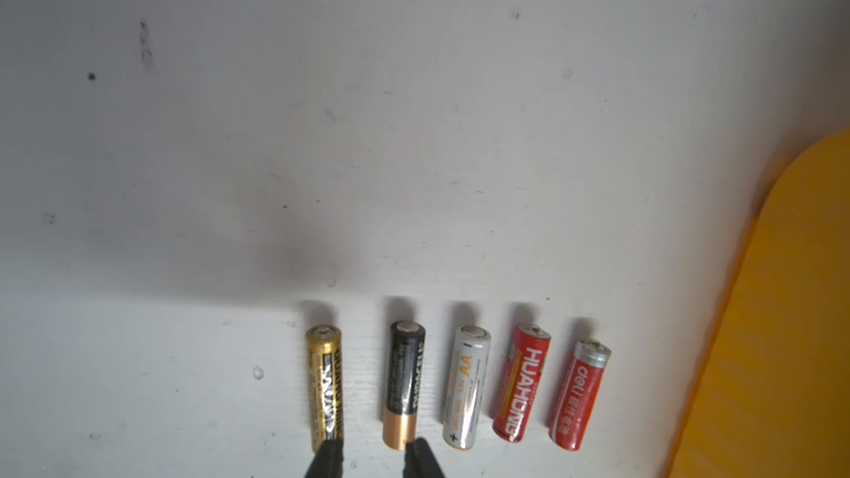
Does the robot need to move its hand up or down, as its camera sees things, to point at the gold battery near column 323, row 337? -> up
The red battery near column 529, row 339, left or right of the fingertips, and how much? -> right by 2.5in
quick check: the gold battery near column 323, row 337 left or right of the tool tip -> left
